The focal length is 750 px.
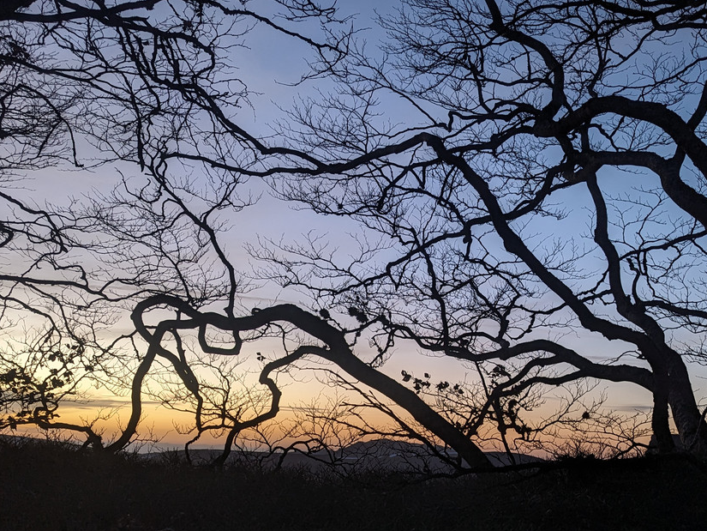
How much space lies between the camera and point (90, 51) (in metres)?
9.66

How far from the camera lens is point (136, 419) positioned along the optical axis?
854 cm

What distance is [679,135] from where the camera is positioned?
8956mm

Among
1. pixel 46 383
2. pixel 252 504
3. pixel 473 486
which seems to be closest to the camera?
pixel 252 504

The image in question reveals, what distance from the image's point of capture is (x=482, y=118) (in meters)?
10.2

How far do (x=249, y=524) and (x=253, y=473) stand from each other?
2.24 meters

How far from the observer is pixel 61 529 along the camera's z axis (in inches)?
201

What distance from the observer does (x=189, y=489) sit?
645cm

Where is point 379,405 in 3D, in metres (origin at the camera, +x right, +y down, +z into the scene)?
(0.31, 1.61, 8.63)

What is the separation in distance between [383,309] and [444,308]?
2.55ft

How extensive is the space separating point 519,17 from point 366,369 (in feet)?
16.9

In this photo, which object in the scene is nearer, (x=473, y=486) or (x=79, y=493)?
(x=79, y=493)

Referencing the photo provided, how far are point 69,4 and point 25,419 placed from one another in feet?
15.9

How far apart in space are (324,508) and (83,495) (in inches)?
73.3

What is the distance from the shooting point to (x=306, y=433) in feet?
28.8

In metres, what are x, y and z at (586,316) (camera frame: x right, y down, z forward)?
(2.80, 0.62, 8.75)

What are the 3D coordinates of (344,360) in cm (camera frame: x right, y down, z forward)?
(-10, 113, 893)

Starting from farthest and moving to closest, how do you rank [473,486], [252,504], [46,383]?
[46,383]
[473,486]
[252,504]

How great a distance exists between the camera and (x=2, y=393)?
942cm

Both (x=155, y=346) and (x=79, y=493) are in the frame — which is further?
(x=155, y=346)

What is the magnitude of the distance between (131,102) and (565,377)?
6439 millimetres

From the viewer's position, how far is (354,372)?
350 inches

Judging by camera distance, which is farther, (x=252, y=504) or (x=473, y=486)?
(x=473, y=486)
